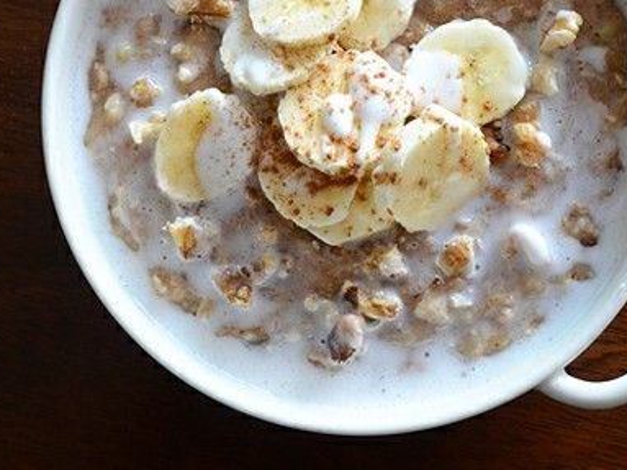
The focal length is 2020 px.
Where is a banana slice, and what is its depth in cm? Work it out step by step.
Location: (344, 112)
Endpoints: (293, 153), (398, 72)
Apparent size = √((398 - 293)² + (153 - 72)²) = 133 px
Real size ≈ 3.1 cm
Depth = focal length · real size / apparent size = 2020 · 3.1 / 133 = 47.1 cm
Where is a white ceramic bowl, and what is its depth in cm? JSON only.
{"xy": [362, 387], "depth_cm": 49.4}
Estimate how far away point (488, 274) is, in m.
0.49
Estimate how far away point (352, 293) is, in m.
0.49
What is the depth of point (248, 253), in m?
0.49
